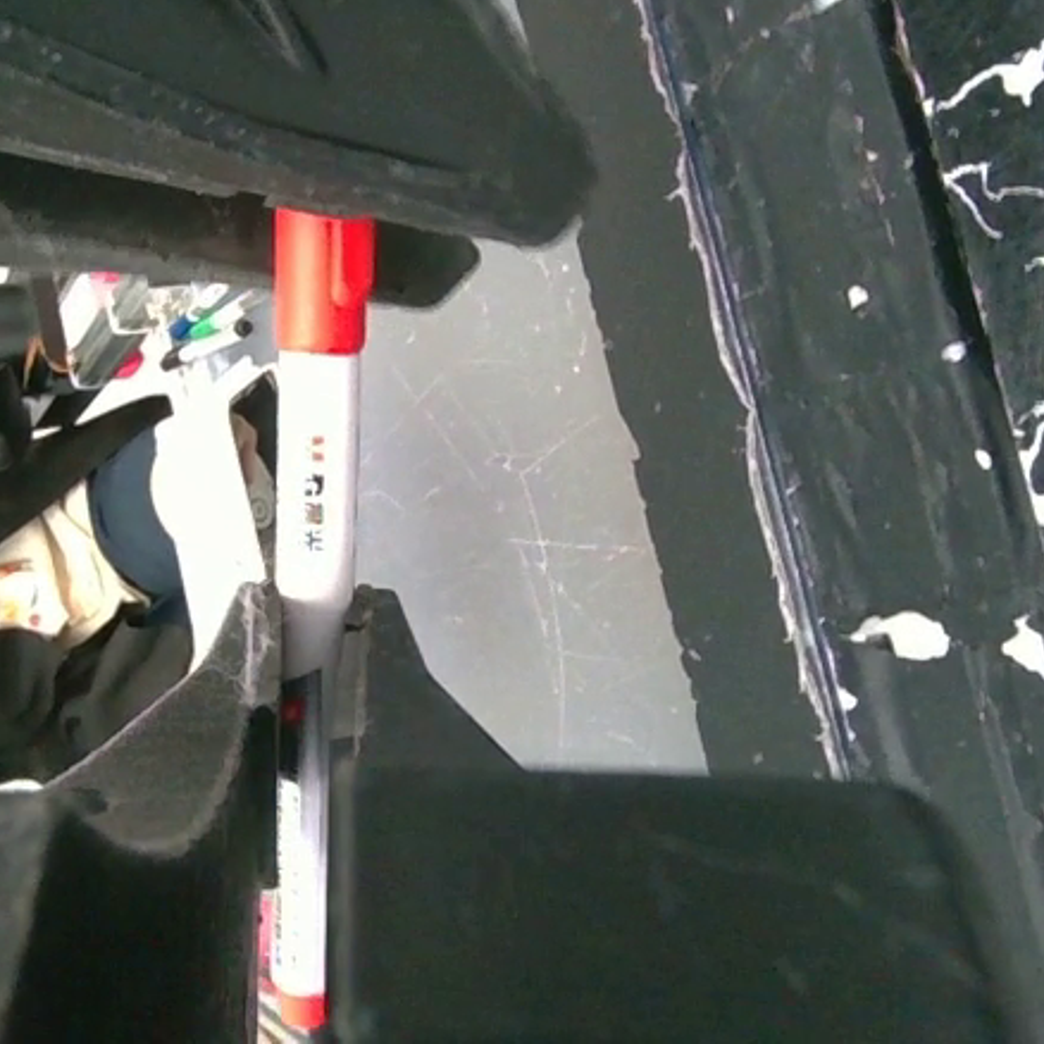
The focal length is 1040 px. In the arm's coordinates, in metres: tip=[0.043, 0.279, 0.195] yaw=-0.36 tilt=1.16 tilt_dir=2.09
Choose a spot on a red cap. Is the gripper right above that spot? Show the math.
Red cap: at (322, 244)
Going straight down, the gripper lands at: (1023, 460)
Error right in the picture ≈ 0.015 m (measured parallel to the ground, though from here the point appears left of the landing spot)
Error up in the picture ≈ 0.052 m
Picture right, in the arm's axes = (cos(yaw), sin(yaw)) = (cos(-0.36), sin(-0.36)) = (0.936, -0.352)
Picture up, in the arm's axes = (-sin(yaw), cos(yaw)) = (0.352, 0.936)
Move = error right × picture right + error up × picture up = 0.015 × (0.936, -0.352) + 0.052 × (0.352, 0.936) = (0.032, 0.043) m
Goal = tip + move = (0.043, 0.279) + (0.032, 0.043) = (0.075, 0.322) m
Length of the move = √(0.032² + 0.043²) = 0.054 m
Lined up (within 0.02 m)? 0.054 ≥ 0.02, so no
